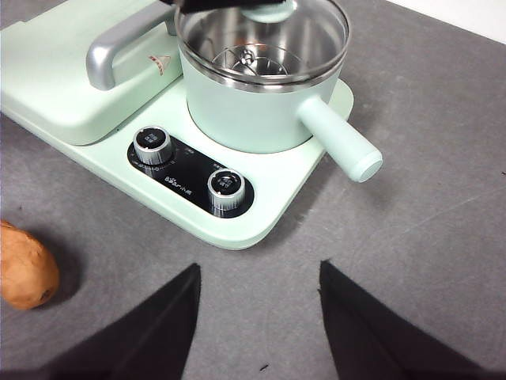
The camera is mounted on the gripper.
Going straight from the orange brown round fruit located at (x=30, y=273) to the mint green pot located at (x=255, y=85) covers 9 inches.
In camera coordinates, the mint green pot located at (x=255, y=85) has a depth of 11 inches.
